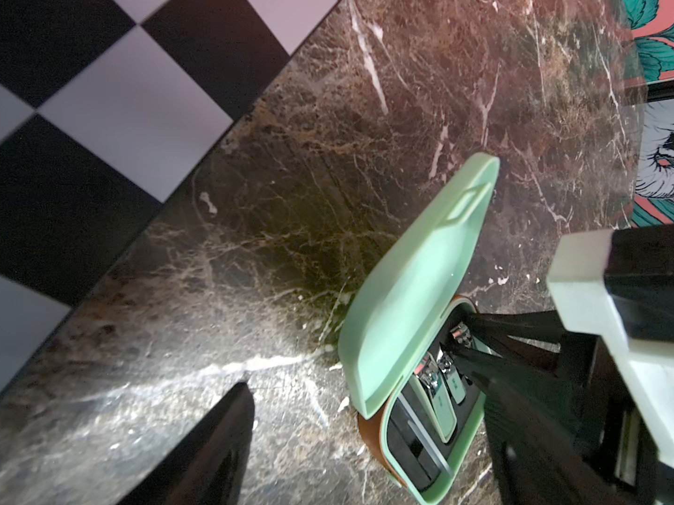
Tell me which way, left or right, the TCP should go for the mint-handled clipper seen at column 432, row 392.

I'd say right.

Along the gripper's pointing direction, how far is the fingertip plane from the mint-handled clipper seen at column 432, row 392?

Something like 0.071m.

